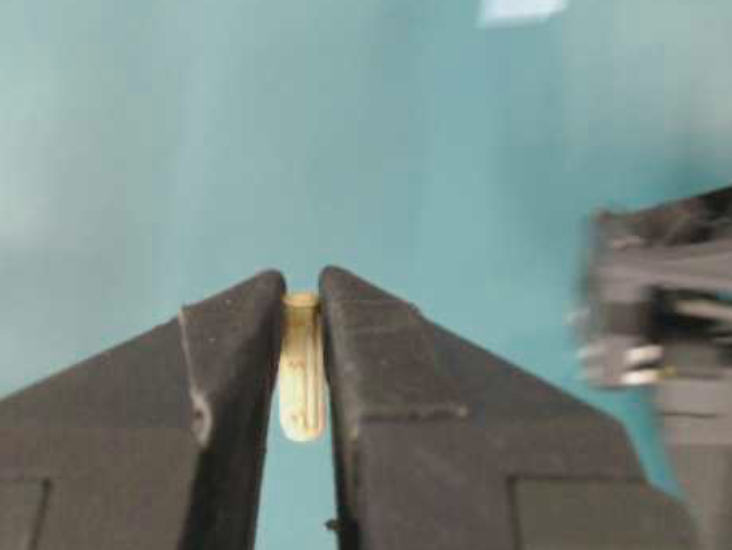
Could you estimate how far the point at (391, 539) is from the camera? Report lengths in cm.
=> Depth: 7.8cm.
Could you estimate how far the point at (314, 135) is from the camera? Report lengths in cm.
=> Depth: 36.8cm.
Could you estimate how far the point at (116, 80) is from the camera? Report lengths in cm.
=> Depth: 38.0cm.
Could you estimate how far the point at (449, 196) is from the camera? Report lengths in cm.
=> Depth: 35.8cm.
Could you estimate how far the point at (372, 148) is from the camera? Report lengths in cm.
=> Depth: 36.5cm.
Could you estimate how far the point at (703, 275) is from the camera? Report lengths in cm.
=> Depth: 27.2cm.
